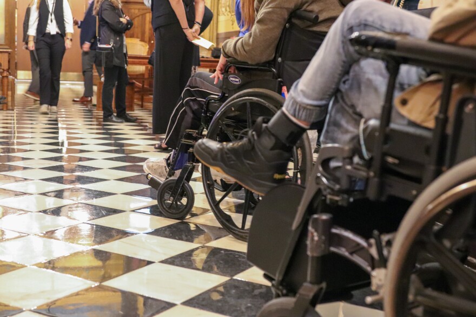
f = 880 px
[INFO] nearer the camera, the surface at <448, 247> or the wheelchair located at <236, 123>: the surface at <448, 247>
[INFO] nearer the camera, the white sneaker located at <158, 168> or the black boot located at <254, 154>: the black boot
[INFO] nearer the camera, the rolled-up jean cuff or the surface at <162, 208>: the rolled-up jean cuff
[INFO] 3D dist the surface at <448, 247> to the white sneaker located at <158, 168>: 2.4 m
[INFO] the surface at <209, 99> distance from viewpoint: 3.6 m
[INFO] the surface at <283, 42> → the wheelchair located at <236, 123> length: 0.4 m
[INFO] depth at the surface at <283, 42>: 3.3 m
